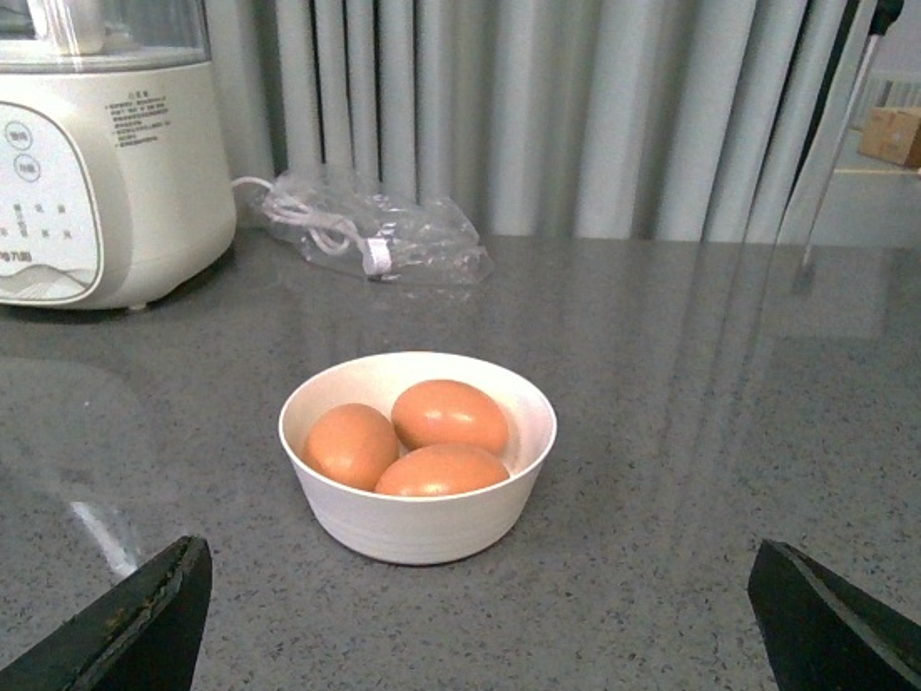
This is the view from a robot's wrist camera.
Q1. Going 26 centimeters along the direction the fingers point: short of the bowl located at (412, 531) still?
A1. No.

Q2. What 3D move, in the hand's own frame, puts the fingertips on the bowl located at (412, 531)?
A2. Left by 10 millimeters, down by 93 millimeters and forward by 116 millimeters.

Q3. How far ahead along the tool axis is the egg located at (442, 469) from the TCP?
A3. 134 millimeters.

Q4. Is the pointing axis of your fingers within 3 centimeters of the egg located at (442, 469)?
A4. No.

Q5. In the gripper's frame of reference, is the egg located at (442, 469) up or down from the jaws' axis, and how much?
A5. Down by 78 millimeters.

